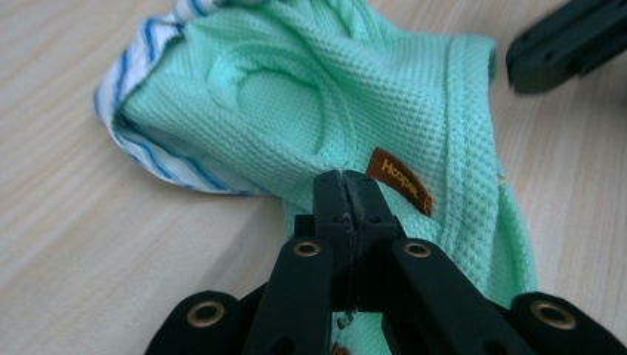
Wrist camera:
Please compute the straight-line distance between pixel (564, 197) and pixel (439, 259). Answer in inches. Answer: Roughly 5.5 in.
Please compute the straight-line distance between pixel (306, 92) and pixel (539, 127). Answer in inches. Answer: Roughly 5.4 in.
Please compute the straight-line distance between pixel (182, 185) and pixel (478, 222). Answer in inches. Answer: Roughly 4.3 in.
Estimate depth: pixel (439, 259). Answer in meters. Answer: It's about 0.068 m away.
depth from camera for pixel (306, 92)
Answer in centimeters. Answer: 15.1 cm.
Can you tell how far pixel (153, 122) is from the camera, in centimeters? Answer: It's roughly 11.7 cm from the lens.
